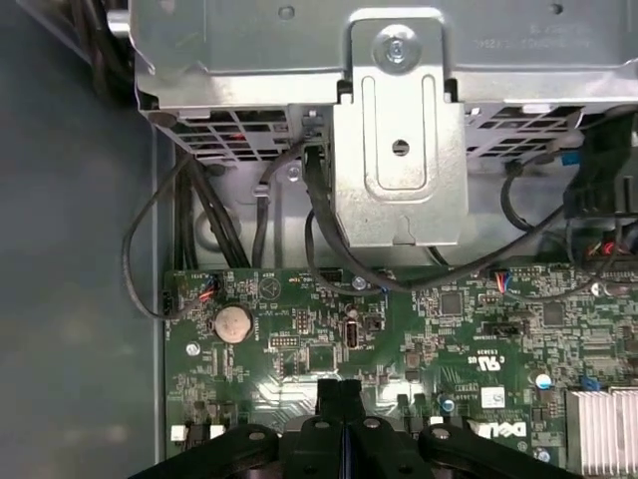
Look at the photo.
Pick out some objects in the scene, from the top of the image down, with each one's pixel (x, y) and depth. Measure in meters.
- silver metal bracket: [400, 167], 0.143 m
- black cable: [515, 169], 0.215 m
- black cable: [198, 182], 0.230 m
- silver metal bracket: [260, 191], 0.237 m
- black cable: [318, 192], 0.155 m
- black cable: [178, 251], 0.236 m
- black cable: [257, 252], 0.237 m
- black cable: [437, 255], 0.228 m
- black cable: [319, 278], 0.223 m
- black cable: [584, 286], 0.218 m
- green circuit board: [464, 347], 0.222 m
- silver heat sink: [602, 427], 0.212 m

